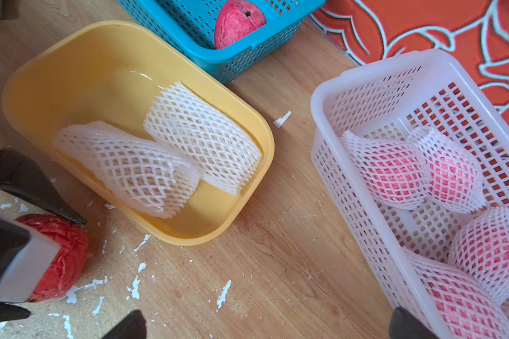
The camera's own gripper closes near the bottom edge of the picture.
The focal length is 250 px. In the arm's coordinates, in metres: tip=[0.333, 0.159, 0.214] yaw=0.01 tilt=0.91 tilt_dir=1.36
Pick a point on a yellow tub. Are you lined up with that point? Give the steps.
Yellow tub: pixel (35, 73)
Spot straight below the gripper: (220, 306)
Gap right in the image ≈ -0.204 m
Gap up in the image ≈ 0.195 m
Image right, in the arm's axes = (cos(yaw), sin(yaw)) = (cos(0.01), sin(0.01)) = (1.000, 0.010)
Image up, in the arm's axes = (-sin(yaw), cos(yaw)) = (-0.010, 1.000)
Move = gap right * image right + gap up * image up = -0.204 * (1.000, 0.010) + 0.195 * (-0.010, 1.000) = (-0.206, 0.193) m
Target = tip + move = (0.333, 0.159) + (-0.206, 0.193) = (0.127, 0.352) m
Distance to move = sqrt((-0.206)^2 + 0.193^2) = 0.282 m
Lined up (within 0.02 m)? 0.282 >= 0.02, so no
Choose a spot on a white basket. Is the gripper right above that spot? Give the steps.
White basket: pixel (345, 81)
Spot straight below the gripper: (220, 306)
Gap right in the image ≈ 0.111 m
Gap up in the image ≈ 0.222 m
Image right, in the arm's axes = (cos(yaw), sin(yaw)) = (cos(0.01), sin(0.01)) = (1.000, 0.010)
Image up, in the arm's axes = (-sin(yaw), cos(yaw)) = (-0.010, 1.000)
Move = gap right * image right + gap up * image up = 0.111 * (1.000, 0.010) + 0.222 * (-0.010, 1.000) = (0.109, 0.223) m
Target = tip + move = (0.333, 0.159) + (0.109, 0.223) = (0.442, 0.382) m
Distance to move = sqrt(0.109^2 + 0.223^2) = 0.248 m
Lined up (within 0.02 m)? 0.248 >= 0.02, so no
